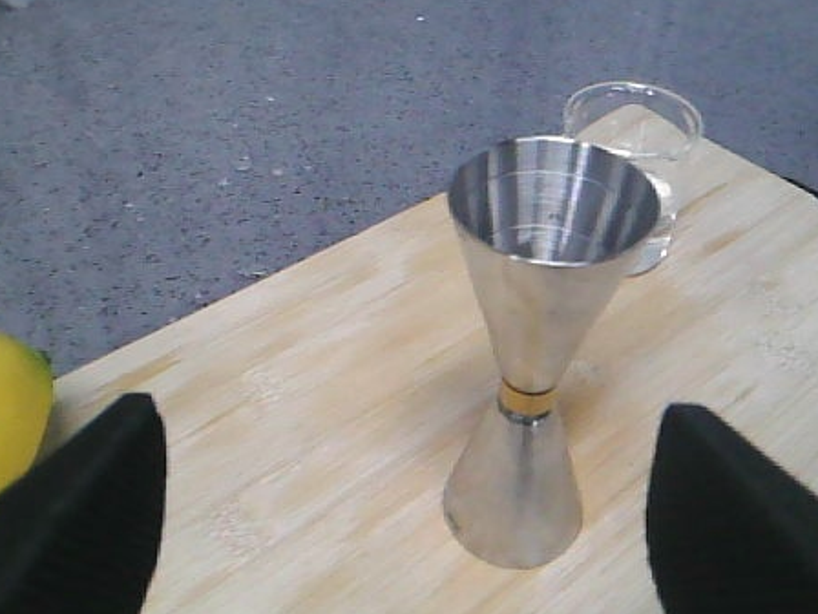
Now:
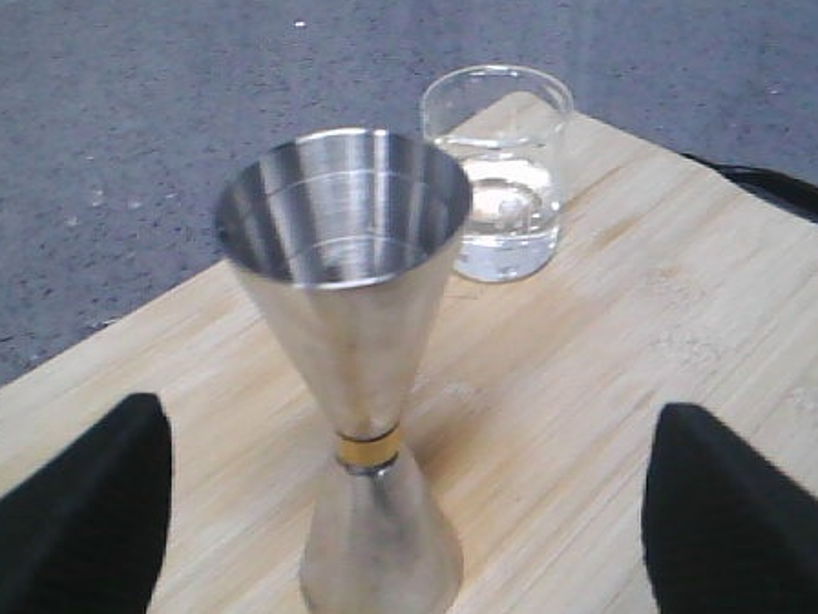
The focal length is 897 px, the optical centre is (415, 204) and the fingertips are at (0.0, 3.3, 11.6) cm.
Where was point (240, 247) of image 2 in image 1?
[461, 217]
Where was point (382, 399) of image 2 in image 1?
[554, 362]
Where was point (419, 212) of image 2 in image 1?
[608, 215]
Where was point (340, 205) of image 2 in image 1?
[538, 198]
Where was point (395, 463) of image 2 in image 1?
[547, 417]
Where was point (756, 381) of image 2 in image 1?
out of view
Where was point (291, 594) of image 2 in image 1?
[437, 517]
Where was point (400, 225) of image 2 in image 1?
[587, 223]
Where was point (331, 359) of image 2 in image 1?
[527, 320]
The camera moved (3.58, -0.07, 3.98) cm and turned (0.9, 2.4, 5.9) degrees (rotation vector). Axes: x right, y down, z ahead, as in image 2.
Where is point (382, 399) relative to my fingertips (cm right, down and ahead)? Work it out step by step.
In image 1: (554, 362)
Lens distortion: small
Without the rotation = (554, 362) rotated by (-0.9, -2.4, -5.9) degrees = (532, 362)
Disparity in x = 532 − 382 = 150 px
Pixels from centre = 532 − 415 = 117 px
Depth = (focal length × move right − pixels from centre × move ahead) / disparity = (897 × 3.58 − 117 × 3.98) / 150 = (3211.26 − 465.66) / 150 = 2745.6 / 150 = 18.3 cm
Right of the camera = (x − centre x) × depth / focal length = (382 − 415) × 18.3 / 897 = -0.7 cm
Down from the camera = (y − centre y) × depth / focal length = (399 − 204) × 18.3 / 897 = 4.0 cm
From the fingertips = (right, down, depth) − fingertips = (-0.7, 4.0, 18.3) − (0.0, 3.3, 11.6) = (-0.7, 0.7, 6.7) cm
If I closed now, would that point be between the fingertips? no
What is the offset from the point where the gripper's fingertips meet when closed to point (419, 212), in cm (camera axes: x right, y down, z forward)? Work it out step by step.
In image 1: (608, 215)
Lens distortion: small
Without the rotation = (608, 215) rotated by (-0.9, -2.4, -5.9) degrees = (570, 211)
Disparity in x = 570 − 419 = 151 px
Pixels from centre = 570 − 415 = 155 px
Depth = (focal length × move right − pixels from centre × move ahead) / disparity = (897 × 3.58 − 155 × 3.98) / 151 = (3211.26 − 616.9) / 151 = 2594.36 / 151 = 17.2 cm
Right of the camera = (x − centre x) × depth / focal length = (419 − 415) × 17.2 / 897 = 0.1 cm
Down from the camera = (y − centre y) × depth / focal length = (212 − 204) × 17.2 / 897 = 0.2 cm
From the fingertips = (right, down, depth) − fingertips = (0.1, 0.2, 17.2) − (0.0, 3.3, 11.6) = (0.1, -3.1, 5.6) cm
If I closed now, would that point be between the fingertips? no
